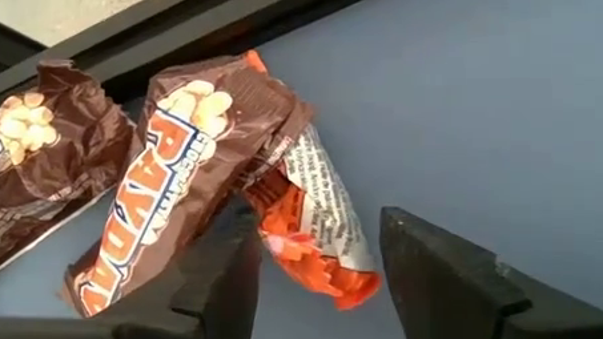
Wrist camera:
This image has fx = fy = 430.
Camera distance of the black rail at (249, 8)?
4.4 inches.
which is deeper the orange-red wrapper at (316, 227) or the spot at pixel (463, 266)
The orange-red wrapper at (316, 227).
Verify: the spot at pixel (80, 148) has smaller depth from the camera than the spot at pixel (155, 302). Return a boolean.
False
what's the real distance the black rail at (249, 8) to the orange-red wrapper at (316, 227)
2.3 inches.
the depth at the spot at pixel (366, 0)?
4.7 inches.
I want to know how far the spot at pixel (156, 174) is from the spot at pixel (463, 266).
2.6 inches.
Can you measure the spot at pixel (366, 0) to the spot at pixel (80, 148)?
3.4 inches.
